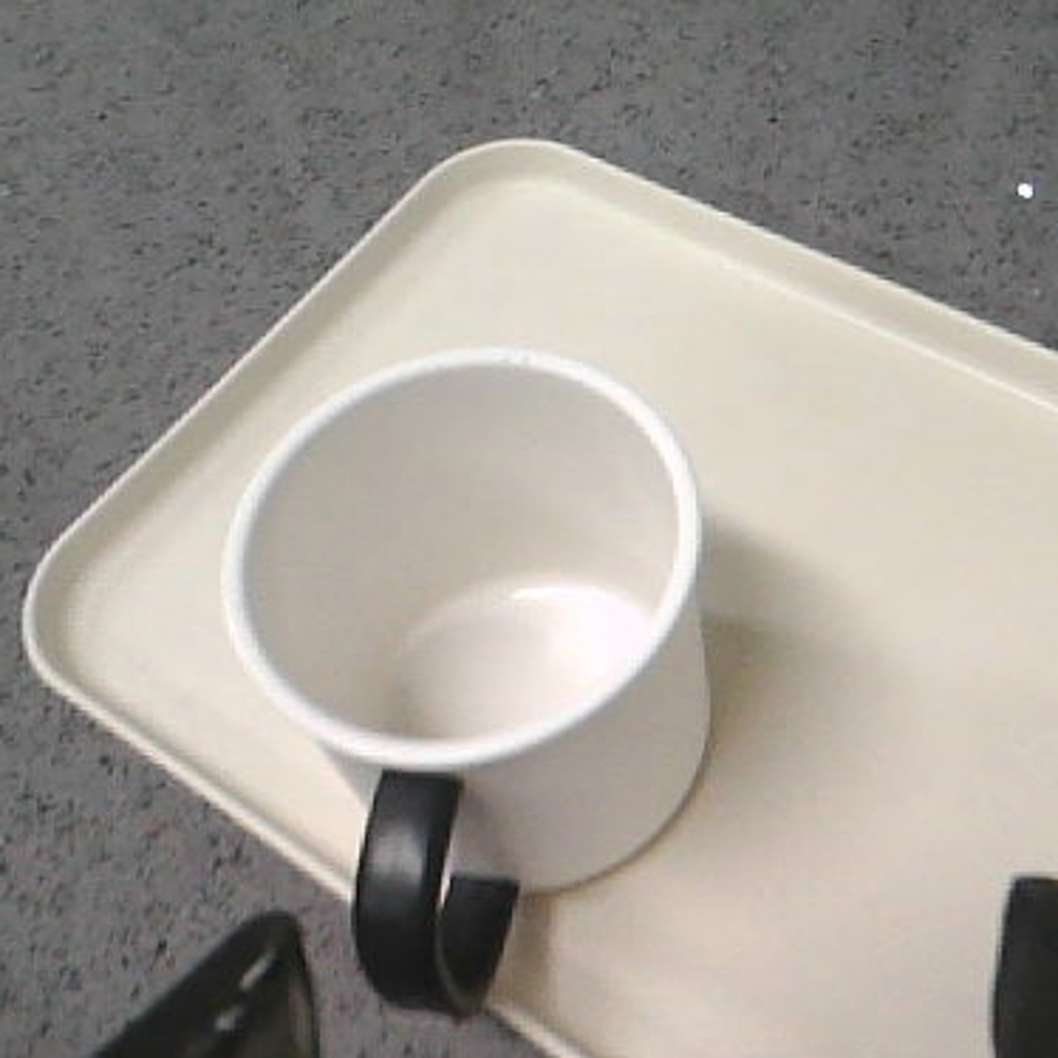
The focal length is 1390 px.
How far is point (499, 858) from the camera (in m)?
0.291
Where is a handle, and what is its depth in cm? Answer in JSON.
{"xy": [428, 923], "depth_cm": 25.4}
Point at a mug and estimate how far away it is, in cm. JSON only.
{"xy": [465, 553], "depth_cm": 34.3}
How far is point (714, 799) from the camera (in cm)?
33.0
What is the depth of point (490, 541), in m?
0.345
